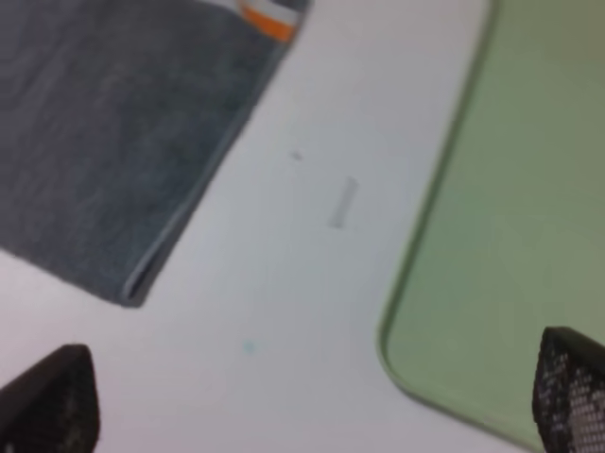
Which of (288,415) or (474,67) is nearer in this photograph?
(288,415)

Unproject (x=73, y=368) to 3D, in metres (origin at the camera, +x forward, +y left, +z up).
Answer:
(0.095, 0.038, -0.023)

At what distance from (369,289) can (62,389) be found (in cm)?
32.8

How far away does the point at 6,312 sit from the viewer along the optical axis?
40.1 cm

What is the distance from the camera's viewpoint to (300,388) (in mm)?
388

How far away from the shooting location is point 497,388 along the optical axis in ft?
1.27

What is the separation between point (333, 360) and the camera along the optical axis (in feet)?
1.29

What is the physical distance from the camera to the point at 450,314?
1.316 ft

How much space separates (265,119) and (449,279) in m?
0.18

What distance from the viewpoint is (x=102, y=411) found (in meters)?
0.38

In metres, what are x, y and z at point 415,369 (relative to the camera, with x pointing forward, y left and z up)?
(0.390, -0.074, -0.096)

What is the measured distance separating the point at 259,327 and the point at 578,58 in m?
0.33

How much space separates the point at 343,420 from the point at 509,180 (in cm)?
21.1

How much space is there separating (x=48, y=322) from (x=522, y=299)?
328 mm

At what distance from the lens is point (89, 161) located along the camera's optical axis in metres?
0.43

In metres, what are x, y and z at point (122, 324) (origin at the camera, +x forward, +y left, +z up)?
(0.399, 0.126, -0.067)

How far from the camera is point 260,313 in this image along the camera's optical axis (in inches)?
15.83

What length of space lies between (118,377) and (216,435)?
76 millimetres

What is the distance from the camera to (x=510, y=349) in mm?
395

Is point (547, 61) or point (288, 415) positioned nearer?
point (288, 415)
